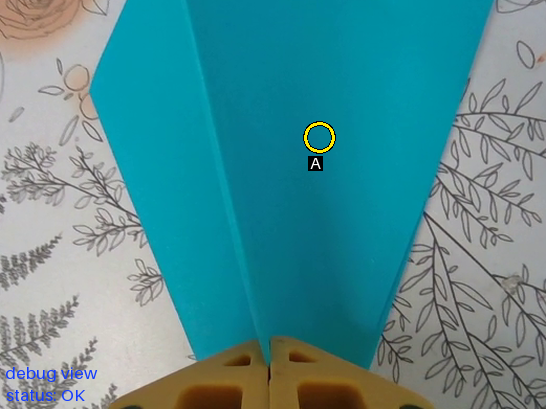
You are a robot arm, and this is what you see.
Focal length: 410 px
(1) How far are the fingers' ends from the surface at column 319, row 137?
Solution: 0.054 metres
